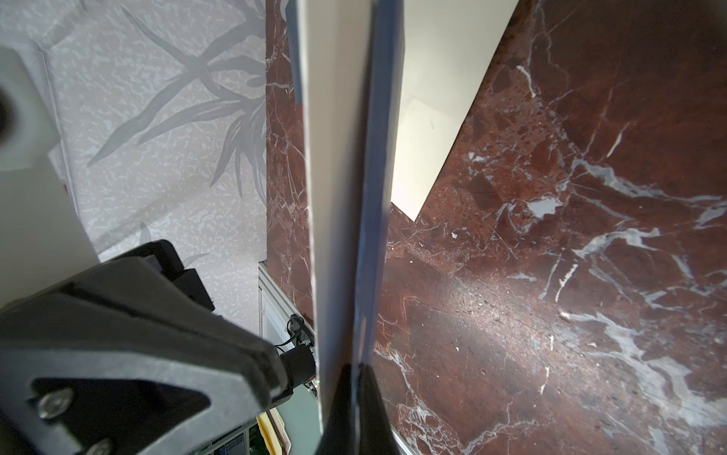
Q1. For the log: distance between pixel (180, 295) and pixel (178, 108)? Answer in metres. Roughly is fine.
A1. 0.57 m

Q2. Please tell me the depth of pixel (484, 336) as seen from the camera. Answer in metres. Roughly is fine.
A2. 0.25 m

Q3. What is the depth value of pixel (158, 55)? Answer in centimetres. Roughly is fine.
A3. 47 cm

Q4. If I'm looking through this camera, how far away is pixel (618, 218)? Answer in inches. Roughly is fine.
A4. 7 in

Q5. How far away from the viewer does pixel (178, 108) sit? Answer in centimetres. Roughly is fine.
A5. 51 cm

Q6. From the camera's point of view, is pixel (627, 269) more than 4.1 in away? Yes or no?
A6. yes

